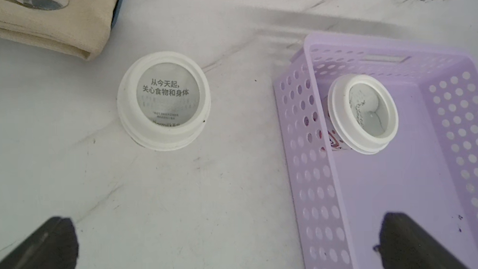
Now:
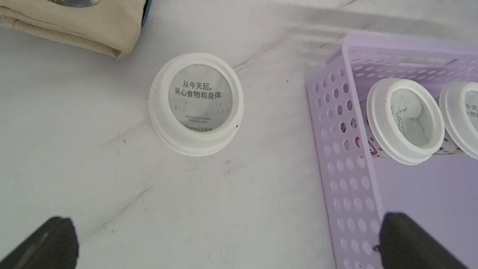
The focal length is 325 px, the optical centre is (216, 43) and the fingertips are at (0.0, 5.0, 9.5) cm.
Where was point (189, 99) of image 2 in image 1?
[157, 97]
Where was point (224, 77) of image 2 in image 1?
[191, 74]
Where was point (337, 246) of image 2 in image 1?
[303, 235]
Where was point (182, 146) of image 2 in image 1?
[151, 141]
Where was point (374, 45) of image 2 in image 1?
[334, 43]
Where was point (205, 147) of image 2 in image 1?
[173, 141]
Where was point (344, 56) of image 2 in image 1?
[305, 54]
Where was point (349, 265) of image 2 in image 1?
[314, 252]
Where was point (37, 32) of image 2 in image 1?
[3, 35]
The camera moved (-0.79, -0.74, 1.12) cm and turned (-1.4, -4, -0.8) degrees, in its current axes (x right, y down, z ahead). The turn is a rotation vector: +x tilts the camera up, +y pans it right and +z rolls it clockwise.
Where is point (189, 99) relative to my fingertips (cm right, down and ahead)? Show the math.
Same point in image 1: (157, 97)
Lens distortion: small, but non-square pixels can throw off triangulation
Depth by eye ≈ 24.0 cm
Right of the camera ≈ -2.0 cm
Down from the camera ≈ 3.9 cm
From the fingertips = (right, down, depth) - fingertips = (-2.0, 3.9, 24.0) - (0.0, 5.0, 9.5) = (-2.0, -1.1, 14.5) cm
If I closed now, would that point be between the fingertips? no
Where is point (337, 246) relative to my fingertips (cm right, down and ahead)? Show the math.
Same point in image 1: (303, 235)
Lens distortion: small
Corrected for the turn = (303, 235) rotated by (1.4, 4, 0.8) degrees = (324, 230)
Shift in y = 230 - 246 = -16 px
Pixels from centre = 230 - 43 = 187 px
Depth = (focal length * move down - pixels from centre * move ahead) / shift = (325 * (-0.74) - 187 * 1.12) / (-16) = (-240.5 - 209.44) / (-16) = -449.94 / (-16) = 28.1 cm
Right of the camera ≈ 10.4 cm
Down from the camera ≈ 16.4 cm
From the fingertips = (right, down, depth) - fingertips = (10.4, 16.4, 28.1) - (0.0, 5.0, 9.5) = (10.4, 11.4, 18.6) cm
If I closed now, would that point be between the fingertips? no
